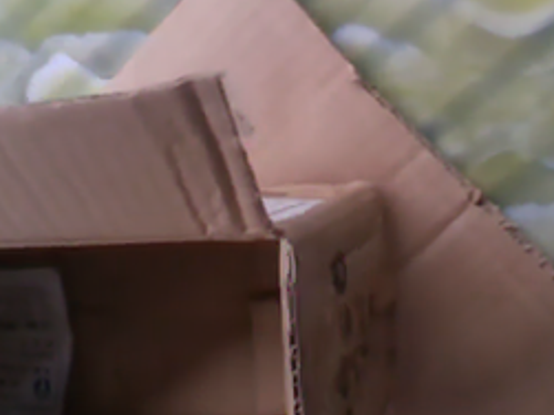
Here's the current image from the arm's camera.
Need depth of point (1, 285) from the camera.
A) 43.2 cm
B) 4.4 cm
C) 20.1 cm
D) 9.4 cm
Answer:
A
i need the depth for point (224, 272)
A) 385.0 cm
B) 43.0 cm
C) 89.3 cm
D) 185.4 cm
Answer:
B
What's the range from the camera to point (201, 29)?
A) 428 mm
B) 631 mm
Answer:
A
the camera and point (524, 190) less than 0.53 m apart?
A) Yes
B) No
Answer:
A
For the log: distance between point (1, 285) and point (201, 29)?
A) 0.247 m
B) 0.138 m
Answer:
B
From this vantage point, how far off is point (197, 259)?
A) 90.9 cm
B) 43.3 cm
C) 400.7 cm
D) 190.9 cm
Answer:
B
